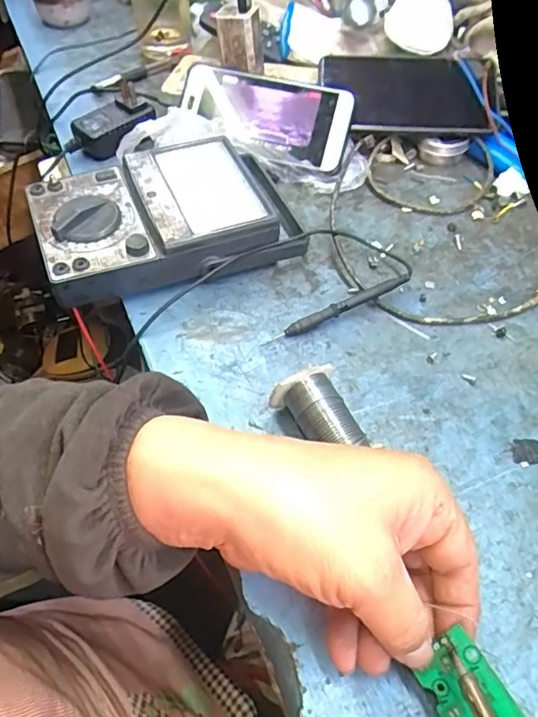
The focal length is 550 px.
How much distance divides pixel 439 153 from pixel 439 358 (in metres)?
0.23

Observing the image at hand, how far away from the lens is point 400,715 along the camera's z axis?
25.2 cm

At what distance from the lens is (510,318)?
400mm

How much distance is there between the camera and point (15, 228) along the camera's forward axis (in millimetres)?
728

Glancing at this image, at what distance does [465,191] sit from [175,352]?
0.986 feet

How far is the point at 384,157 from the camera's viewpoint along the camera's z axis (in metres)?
0.51

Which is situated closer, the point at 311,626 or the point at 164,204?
the point at 311,626

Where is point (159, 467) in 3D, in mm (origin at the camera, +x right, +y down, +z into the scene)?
(-46, 46, 228)

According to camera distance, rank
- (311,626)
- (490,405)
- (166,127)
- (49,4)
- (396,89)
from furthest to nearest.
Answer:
(49,4), (396,89), (166,127), (490,405), (311,626)

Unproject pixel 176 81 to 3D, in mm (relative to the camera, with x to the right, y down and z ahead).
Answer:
(-89, -267, 526)

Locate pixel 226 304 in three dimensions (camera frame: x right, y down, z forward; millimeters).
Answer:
(-31, -40, 404)

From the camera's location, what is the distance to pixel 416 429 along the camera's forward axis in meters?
0.34

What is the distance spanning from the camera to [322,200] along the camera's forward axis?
0.48 m

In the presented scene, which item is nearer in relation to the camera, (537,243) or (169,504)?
(169,504)

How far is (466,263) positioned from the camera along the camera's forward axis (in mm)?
435

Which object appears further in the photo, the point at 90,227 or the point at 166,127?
the point at 166,127

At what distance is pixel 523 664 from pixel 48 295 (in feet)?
4.62

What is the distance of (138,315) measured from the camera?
39.5 cm

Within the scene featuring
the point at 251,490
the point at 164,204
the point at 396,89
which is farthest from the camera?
the point at 396,89

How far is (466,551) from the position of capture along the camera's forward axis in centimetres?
24.8

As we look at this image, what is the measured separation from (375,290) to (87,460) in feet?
0.81

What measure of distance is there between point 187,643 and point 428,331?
0.929 ft

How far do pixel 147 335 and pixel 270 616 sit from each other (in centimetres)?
19.9
